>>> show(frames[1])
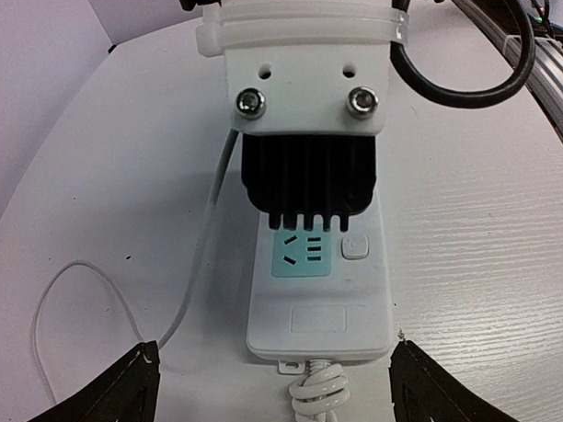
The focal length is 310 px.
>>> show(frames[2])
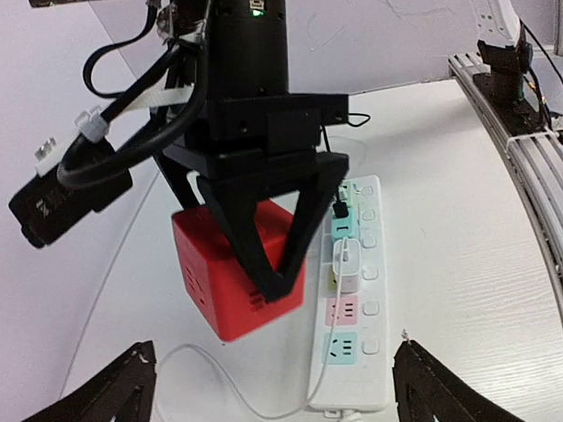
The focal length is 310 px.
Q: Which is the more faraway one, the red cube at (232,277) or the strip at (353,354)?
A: The strip.
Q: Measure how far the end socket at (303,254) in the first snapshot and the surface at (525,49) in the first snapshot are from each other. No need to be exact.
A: 15 cm.
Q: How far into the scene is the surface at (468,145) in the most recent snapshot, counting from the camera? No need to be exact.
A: 43 cm.
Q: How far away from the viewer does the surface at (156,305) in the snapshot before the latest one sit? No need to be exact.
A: 22 cm.
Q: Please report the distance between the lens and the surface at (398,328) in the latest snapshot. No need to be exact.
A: 31 cm.
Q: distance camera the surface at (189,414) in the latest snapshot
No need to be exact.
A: 32 cm.
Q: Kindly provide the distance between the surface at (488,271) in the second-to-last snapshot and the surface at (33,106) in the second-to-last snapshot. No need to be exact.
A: 67 cm.
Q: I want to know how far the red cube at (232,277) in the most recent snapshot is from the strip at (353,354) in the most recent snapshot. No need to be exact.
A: 20 cm.
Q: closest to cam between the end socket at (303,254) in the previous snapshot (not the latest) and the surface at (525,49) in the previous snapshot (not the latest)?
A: The surface at (525,49) in the previous snapshot (not the latest).
